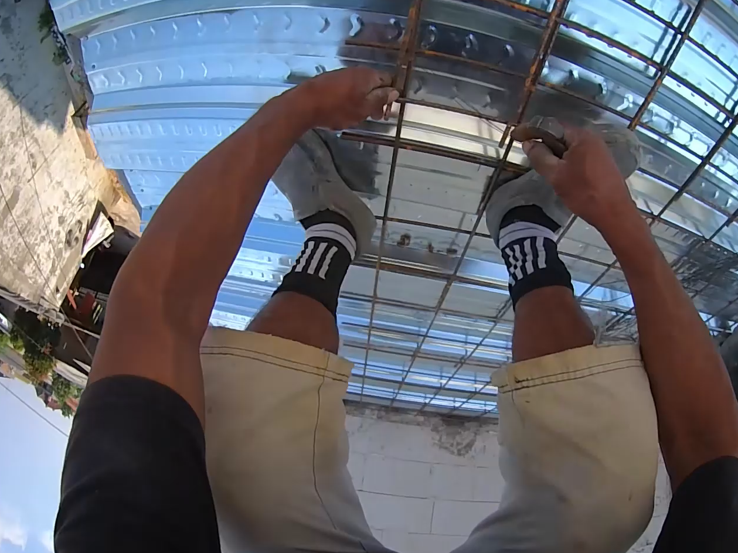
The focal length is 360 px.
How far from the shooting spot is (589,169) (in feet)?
0.851

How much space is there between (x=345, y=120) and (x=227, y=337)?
244 millimetres

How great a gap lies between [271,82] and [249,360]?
0.402m

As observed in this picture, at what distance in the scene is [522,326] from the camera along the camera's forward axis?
37.4 cm

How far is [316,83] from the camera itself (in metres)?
0.321

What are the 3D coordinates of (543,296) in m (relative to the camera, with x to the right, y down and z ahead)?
(0.202, 0.022, 0.384)

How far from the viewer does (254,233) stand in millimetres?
745

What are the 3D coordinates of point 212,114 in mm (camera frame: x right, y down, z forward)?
(-250, -252, 486)

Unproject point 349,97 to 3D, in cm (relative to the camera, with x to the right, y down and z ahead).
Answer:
(-2.3, -17.8, 32.8)

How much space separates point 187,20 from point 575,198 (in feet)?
1.829

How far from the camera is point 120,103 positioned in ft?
1.577

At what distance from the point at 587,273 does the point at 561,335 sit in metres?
0.441

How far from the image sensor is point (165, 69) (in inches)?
17.55

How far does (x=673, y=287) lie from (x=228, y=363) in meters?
0.378

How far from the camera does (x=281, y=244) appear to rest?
2.419ft

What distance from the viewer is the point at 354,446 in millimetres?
1710

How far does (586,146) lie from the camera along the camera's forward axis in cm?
26.3
